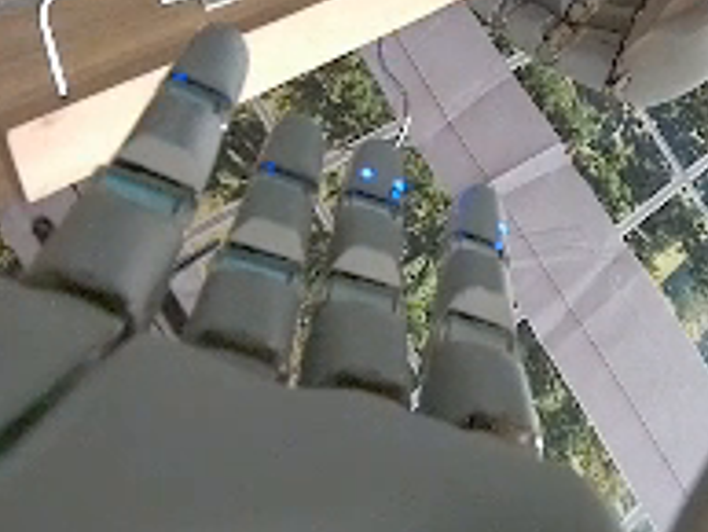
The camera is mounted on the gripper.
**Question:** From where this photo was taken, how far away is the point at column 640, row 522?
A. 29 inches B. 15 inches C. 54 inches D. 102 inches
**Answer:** A

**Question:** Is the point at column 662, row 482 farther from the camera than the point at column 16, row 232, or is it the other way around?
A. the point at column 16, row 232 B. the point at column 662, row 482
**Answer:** B

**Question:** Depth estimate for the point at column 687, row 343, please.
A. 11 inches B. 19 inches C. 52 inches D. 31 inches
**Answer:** D

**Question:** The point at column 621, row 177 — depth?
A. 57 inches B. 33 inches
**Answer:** B

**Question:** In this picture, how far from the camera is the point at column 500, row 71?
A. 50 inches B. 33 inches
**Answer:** B

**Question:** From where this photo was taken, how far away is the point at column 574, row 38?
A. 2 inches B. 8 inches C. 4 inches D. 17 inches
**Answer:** D

